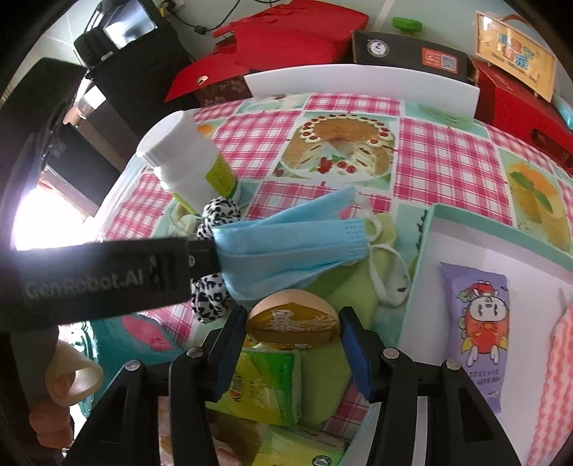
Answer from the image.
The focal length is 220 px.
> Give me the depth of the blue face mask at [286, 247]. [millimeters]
113 millimeters
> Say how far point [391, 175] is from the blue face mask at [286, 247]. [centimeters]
13 centimeters
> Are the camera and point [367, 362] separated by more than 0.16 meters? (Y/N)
N
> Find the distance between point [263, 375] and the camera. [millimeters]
109 millimeters
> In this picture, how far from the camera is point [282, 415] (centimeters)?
10 centimeters
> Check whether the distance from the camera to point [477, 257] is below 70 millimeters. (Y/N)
N
